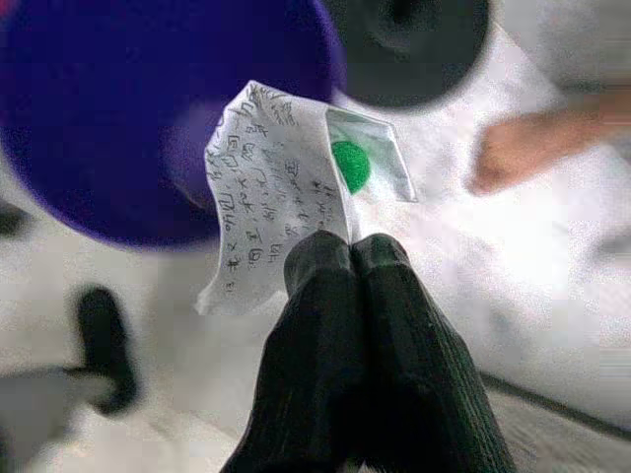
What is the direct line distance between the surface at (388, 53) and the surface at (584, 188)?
About 14.9 inches, straight-line.

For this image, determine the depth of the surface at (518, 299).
Roughly 25.2 inches.

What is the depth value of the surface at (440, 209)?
Close to 24.8 inches.

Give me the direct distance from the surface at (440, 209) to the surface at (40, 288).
Looks like 24.1 inches.

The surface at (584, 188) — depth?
Its depth is about 25.4 inches.

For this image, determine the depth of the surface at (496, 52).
Estimated at 25.1 inches.

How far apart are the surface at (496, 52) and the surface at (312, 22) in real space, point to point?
Estimated: 17.4 inches.

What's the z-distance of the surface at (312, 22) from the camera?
Depth: 12.8 inches.

